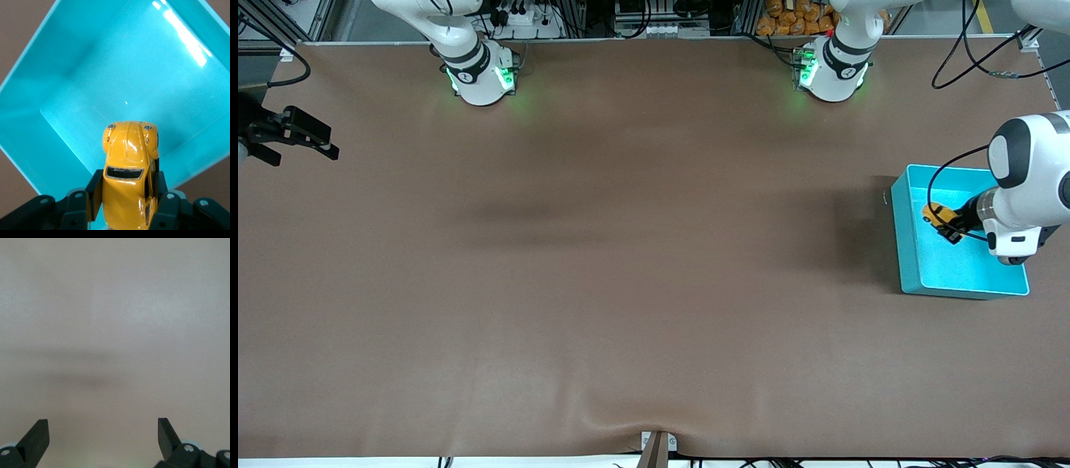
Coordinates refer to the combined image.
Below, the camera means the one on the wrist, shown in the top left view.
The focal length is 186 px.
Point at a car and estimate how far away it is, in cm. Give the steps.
Pixel: (127, 173)
Edge pixels: (103, 175), (153, 175)
Span in the image = 153 - 103 = 50 px
Actual span ≈ 3.9 cm
Distance from the camera = focal length * actual span / span in the image = 186 * 3.9 / 50 = 14.5 cm
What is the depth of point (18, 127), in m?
0.306
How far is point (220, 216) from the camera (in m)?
0.096
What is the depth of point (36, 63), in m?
0.233
